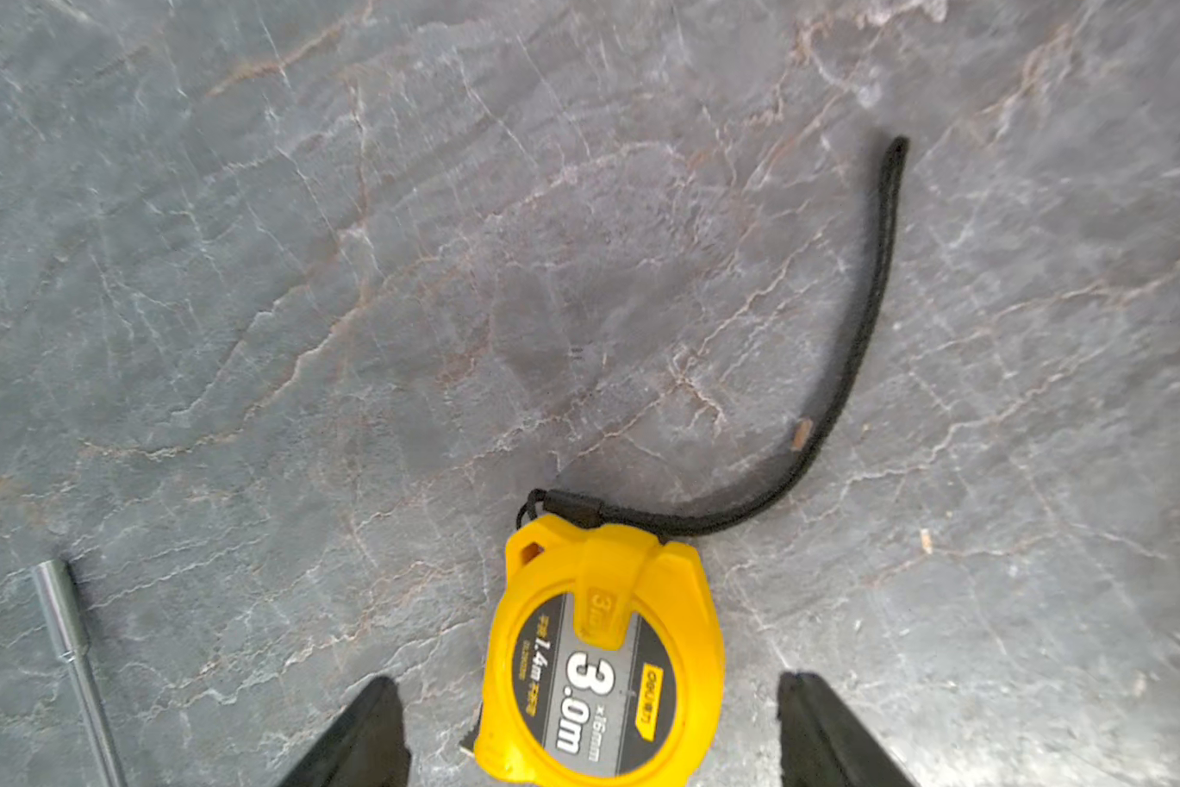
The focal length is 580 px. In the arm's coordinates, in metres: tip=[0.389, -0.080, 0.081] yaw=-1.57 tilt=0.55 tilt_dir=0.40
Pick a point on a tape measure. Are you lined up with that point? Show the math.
Tape measure: pixel (606, 641)
Where the gripper would land: (622, 627)
Offset right in the picture ≈ -0.004 m
Offset up in the picture ≈ -0.003 m
Picture right, in the arm's axes = (cos(yaw), sin(yaw)) = (cos(-1.57), sin(-1.57)) = (0.001, -1.000)
Picture up, in the arm's axes = (-sin(yaw), cos(yaw)) = (1.000, 0.001)
Move = offset right × picture right + offset up × picture up = -0.004 × (0.001, -1.000) + (-0.003) × (1.000, 0.001) = (-0.003, 0.004) m
Target = tip + move = (0.389, -0.080) + (-0.003, 0.004) = (0.386, -0.076) m
Distance to move = √((-0.003)² + 0.004²) = 0.005 m
Lined up (within 0.02 m)? 0.005 < 0.02, so yes
